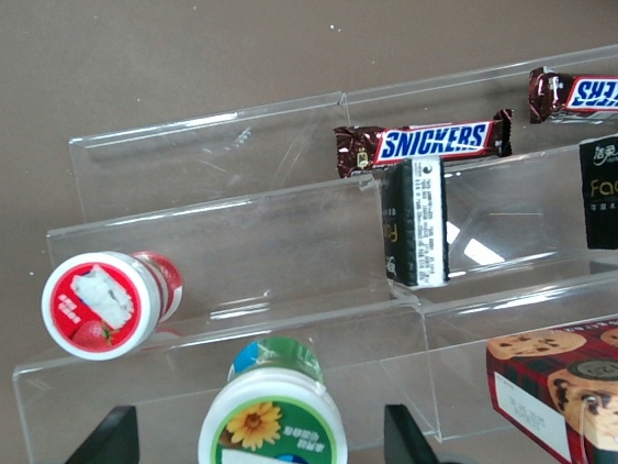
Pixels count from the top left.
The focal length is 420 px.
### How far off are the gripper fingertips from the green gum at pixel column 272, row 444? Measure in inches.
0.5 in

